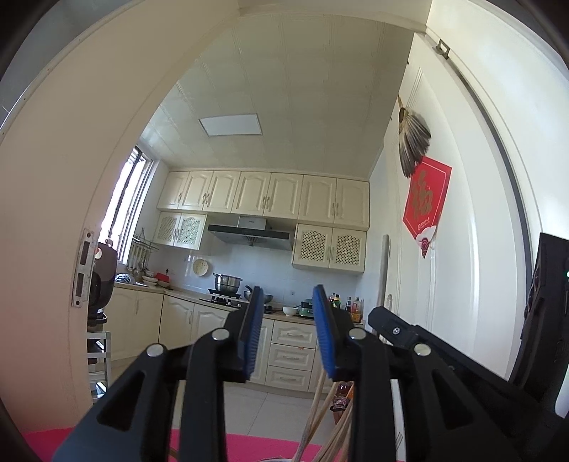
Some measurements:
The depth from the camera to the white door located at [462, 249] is 0.43 m.
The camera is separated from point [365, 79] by 1.10 m.
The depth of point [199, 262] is 2.60 m.
